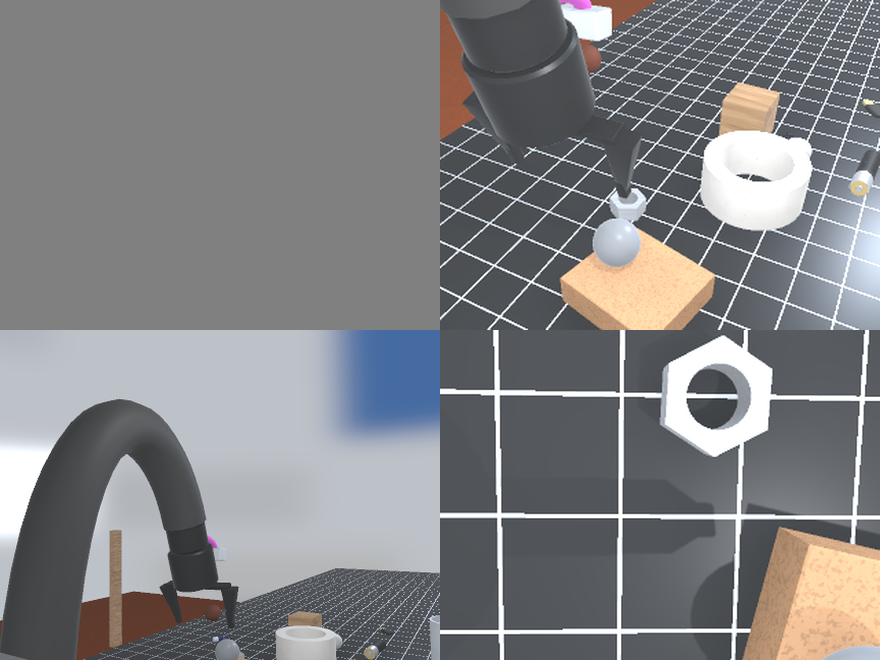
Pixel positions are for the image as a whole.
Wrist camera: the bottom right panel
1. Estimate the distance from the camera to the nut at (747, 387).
~17.1 cm
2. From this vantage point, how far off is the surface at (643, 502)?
~18.6 cm
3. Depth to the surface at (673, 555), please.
~18.9 cm
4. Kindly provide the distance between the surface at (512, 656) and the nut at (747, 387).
~12.2 cm
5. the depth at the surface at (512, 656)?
~18.8 cm
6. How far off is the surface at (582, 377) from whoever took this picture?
~17.8 cm
